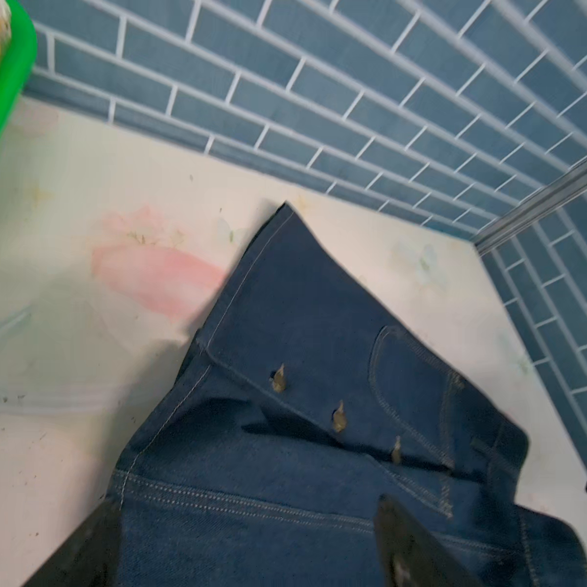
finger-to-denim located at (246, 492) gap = 14.9 cm.
